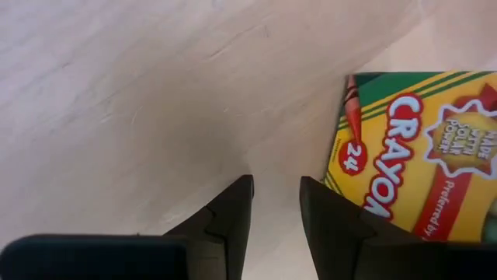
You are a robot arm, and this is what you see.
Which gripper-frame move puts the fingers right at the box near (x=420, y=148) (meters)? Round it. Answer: right 0.05 m, up 0.02 m and back 0.01 m
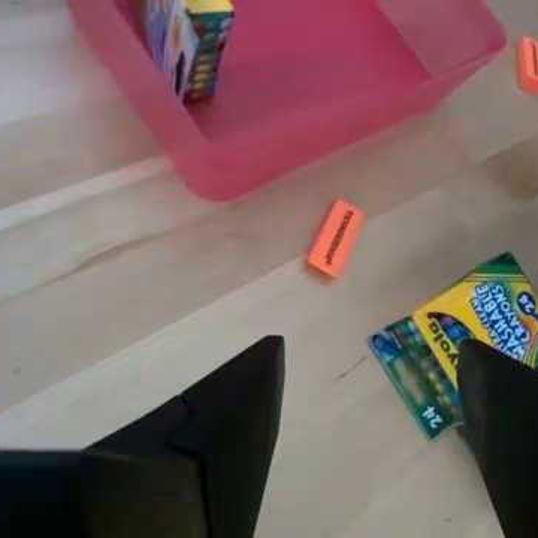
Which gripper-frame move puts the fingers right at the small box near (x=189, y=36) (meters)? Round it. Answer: left 0.08 m, up 0.09 m and forward 0.18 m
